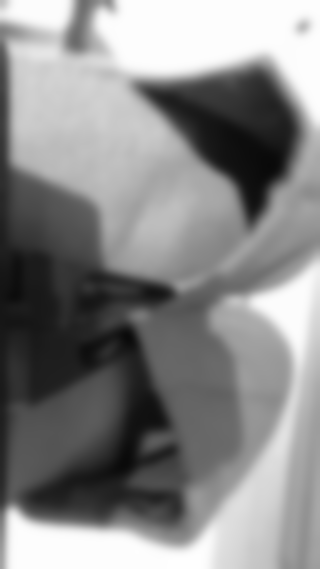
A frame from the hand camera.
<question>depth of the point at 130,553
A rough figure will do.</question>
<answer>53 cm</answer>
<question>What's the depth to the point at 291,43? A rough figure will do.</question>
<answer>54 cm</answer>
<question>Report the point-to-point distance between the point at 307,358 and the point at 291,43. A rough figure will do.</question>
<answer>60 cm</answer>
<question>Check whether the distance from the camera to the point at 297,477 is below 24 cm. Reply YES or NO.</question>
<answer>NO</answer>
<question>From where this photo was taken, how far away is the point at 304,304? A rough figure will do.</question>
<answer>53 cm</answer>
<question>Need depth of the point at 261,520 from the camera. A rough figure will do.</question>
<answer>52 cm</answer>
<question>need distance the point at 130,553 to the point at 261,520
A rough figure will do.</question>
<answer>25 cm</answer>
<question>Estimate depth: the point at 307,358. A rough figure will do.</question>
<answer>52 cm</answer>
